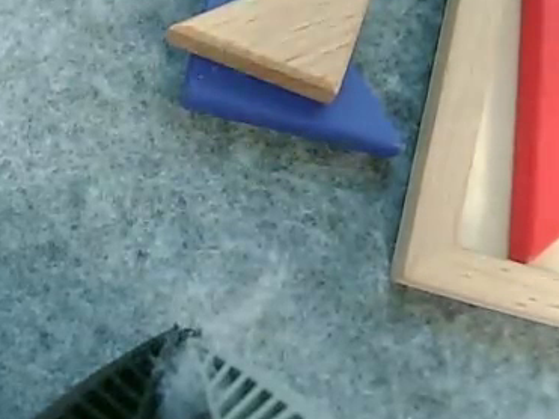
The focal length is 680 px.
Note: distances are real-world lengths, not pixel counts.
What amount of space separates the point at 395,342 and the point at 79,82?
8.6 cm

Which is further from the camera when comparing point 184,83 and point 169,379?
point 184,83

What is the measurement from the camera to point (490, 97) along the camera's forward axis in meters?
0.16

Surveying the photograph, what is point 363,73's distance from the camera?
0.15m

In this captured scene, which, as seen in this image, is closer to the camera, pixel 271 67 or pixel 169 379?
pixel 169 379

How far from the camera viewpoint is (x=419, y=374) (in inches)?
5.65

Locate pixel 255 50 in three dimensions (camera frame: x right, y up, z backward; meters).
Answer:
(-0.005, 0.030, -0.132)

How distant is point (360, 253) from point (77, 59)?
73 millimetres

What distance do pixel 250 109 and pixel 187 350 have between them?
0.05 metres

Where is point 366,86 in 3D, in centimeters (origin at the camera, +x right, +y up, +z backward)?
(1.8, 2.5, -14.4)

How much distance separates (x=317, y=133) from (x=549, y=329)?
0.07 m

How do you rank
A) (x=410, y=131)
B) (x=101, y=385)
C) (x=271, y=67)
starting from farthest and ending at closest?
1. (x=410, y=131)
2. (x=271, y=67)
3. (x=101, y=385)

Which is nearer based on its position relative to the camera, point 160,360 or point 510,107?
point 160,360

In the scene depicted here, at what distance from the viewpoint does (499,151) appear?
0.15 m

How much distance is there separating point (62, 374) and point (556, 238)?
0.10 meters

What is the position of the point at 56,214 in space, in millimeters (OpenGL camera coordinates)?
(-46, -1, -137)

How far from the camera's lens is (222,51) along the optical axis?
0.434ft

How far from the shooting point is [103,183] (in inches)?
5.50

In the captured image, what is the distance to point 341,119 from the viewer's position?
0.464 ft

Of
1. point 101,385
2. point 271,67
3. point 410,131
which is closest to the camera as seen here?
point 101,385

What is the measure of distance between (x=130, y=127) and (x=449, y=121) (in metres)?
0.07

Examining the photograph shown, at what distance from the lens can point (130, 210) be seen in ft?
0.46

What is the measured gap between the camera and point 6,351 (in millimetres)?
130
